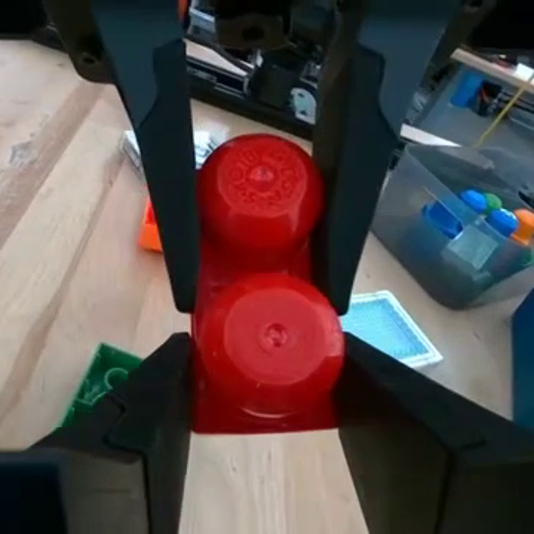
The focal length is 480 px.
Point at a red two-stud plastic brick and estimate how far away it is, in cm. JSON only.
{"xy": [264, 321], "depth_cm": 8.6}
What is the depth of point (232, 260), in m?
0.10
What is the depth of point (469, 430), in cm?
6.2
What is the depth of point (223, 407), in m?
0.09
